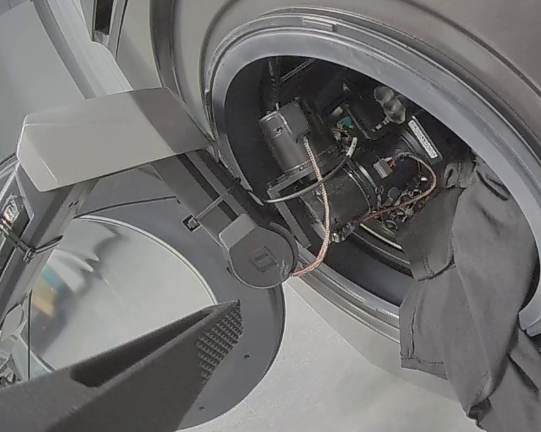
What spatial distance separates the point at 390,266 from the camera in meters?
0.397

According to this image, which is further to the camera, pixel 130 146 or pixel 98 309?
pixel 98 309

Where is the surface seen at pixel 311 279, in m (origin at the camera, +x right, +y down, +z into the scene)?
(0.055, 0.092, 0.494)

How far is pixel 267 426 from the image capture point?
780 millimetres

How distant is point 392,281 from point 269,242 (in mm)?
181

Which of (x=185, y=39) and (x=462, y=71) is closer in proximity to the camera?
(x=462, y=71)

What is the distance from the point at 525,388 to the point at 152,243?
399 millimetres

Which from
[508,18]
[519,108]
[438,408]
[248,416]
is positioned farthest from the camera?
[248,416]

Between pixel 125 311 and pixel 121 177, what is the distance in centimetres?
18.0

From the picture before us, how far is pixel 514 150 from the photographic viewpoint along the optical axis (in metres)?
0.110

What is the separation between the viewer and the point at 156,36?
0.915ft

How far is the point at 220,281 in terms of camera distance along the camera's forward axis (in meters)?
0.437

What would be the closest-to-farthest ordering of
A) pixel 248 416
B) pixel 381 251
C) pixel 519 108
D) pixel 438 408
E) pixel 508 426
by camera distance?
pixel 519 108, pixel 508 426, pixel 381 251, pixel 438 408, pixel 248 416

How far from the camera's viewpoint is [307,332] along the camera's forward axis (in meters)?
0.941

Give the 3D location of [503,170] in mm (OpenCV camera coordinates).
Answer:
(100, -16, 122)

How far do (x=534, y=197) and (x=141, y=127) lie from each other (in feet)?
0.866

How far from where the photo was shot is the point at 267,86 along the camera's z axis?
30.1 centimetres

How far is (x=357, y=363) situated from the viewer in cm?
74.5

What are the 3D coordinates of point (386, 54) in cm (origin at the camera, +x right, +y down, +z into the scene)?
(4.7, -6.8, 12.6)

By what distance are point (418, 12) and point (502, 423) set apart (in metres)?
0.316

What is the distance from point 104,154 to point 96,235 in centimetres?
19.2

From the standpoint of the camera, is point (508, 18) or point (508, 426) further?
point (508, 426)

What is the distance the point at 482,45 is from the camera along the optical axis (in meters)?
0.094
